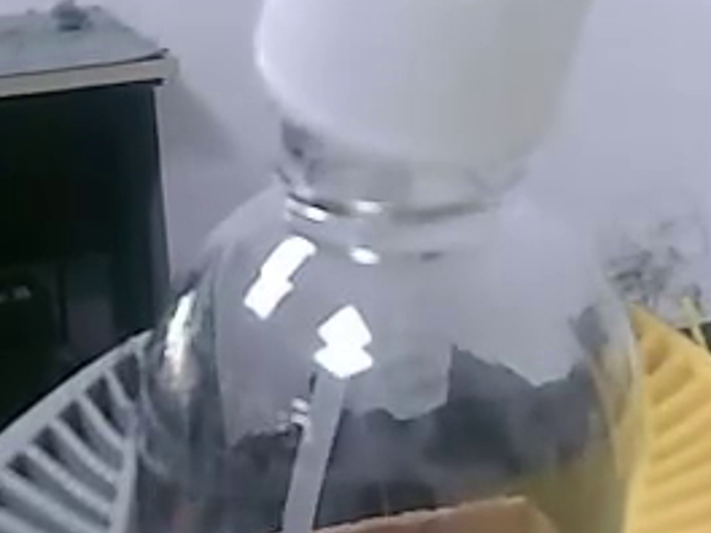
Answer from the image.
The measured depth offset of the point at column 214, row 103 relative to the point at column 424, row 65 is 178.2 cm.
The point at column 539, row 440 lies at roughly 9.9 cm from the camera.
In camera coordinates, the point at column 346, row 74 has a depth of 8.9 cm.
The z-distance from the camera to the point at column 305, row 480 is 9.7 cm.
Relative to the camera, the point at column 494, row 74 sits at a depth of 8.8 cm.
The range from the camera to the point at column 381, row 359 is 9.7 cm.
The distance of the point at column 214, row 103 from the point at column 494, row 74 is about 181.0 cm.
